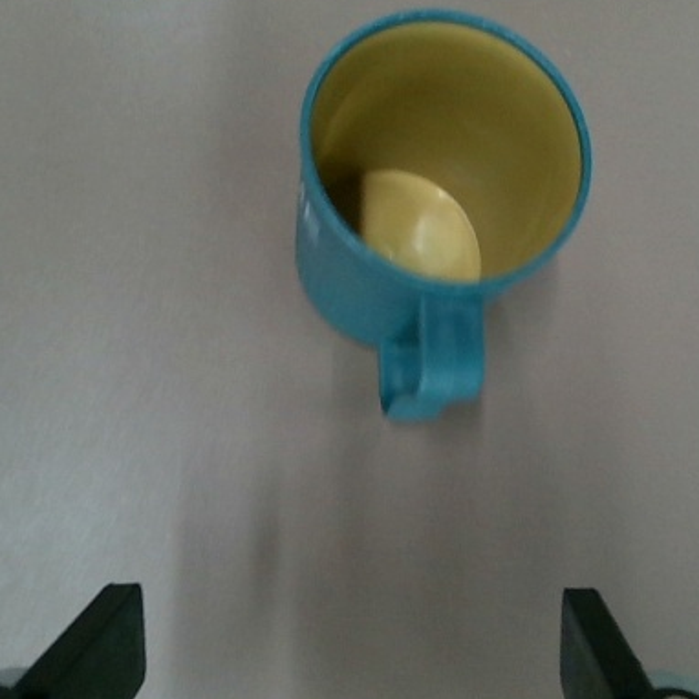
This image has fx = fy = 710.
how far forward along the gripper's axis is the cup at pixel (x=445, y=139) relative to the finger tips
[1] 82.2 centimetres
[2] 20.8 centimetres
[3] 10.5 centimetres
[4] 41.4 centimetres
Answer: 3
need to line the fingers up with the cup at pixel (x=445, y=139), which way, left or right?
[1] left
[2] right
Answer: 2
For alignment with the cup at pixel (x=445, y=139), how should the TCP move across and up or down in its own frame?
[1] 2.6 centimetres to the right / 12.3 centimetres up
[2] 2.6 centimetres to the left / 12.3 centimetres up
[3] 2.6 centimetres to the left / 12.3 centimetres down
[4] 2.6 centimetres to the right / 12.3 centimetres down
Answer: 1
